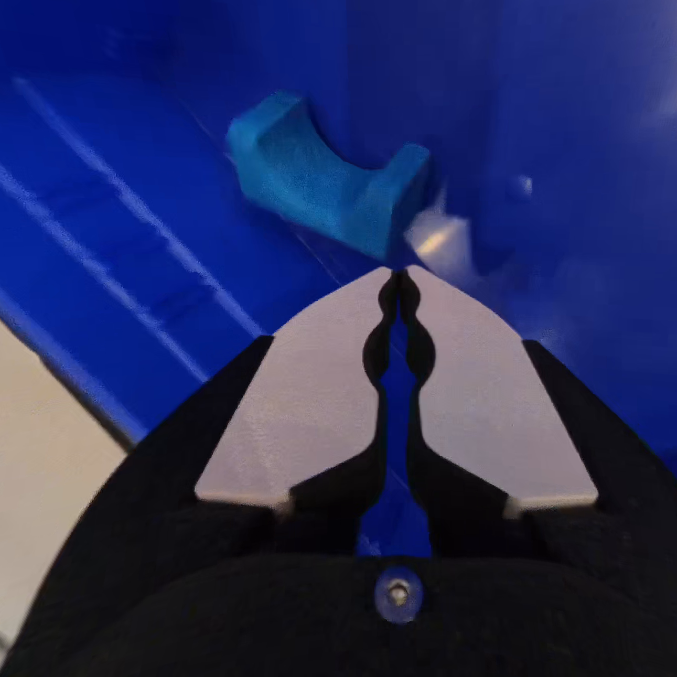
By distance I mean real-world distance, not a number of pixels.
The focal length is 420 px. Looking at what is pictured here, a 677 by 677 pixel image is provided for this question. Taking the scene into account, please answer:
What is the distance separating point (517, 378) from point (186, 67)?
0.591ft

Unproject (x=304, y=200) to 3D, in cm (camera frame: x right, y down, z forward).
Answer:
(-1.0, -4.9, 14.4)

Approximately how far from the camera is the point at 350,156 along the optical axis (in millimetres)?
161

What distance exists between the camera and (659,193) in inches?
4.52

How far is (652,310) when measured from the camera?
13.6 centimetres

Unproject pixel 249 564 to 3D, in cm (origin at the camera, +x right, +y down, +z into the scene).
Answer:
(-1.0, 2.7, 5.7)

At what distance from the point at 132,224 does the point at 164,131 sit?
48 millimetres

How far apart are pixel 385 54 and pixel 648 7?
78 millimetres

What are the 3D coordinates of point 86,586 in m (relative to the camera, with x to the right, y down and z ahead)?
(-0.030, 0.030, 0.062)

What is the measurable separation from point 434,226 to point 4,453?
8.038ft

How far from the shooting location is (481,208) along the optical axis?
147 mm

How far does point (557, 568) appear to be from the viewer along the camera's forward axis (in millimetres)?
52

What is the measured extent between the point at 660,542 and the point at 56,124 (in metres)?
0.199

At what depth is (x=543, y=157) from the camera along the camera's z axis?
0.126 m

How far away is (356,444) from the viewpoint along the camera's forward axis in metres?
0.074

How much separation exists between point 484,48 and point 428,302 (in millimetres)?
84

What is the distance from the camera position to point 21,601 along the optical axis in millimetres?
2014

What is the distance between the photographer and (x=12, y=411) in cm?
215.1
